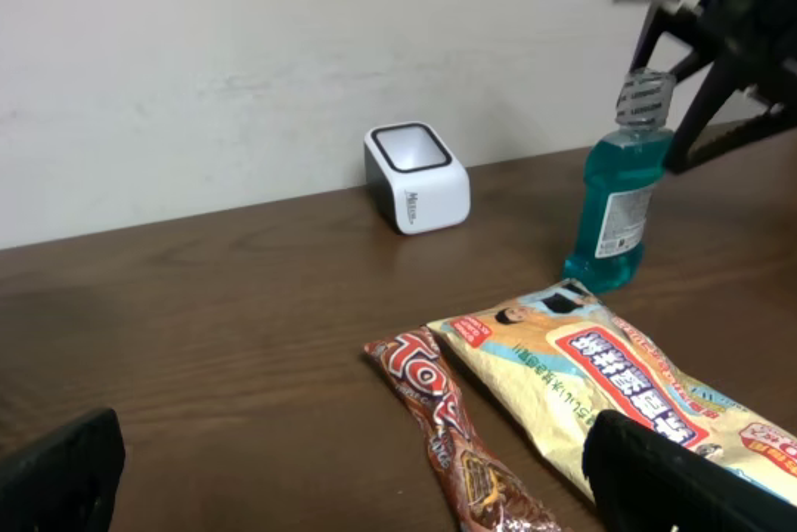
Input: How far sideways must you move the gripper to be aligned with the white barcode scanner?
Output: Right: 6.8cm.
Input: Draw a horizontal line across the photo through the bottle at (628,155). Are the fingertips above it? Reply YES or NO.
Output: NO.
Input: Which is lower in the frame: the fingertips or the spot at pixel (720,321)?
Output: The fingertips.
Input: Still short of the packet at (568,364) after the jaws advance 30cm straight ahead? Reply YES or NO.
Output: NO.
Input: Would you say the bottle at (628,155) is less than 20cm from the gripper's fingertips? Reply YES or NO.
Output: NO.
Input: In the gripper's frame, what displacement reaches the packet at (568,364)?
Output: Right: 13.0cm, down: 10.4cm, forward: 15.8cm.
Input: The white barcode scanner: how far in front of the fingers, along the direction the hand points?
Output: 41.6cm.
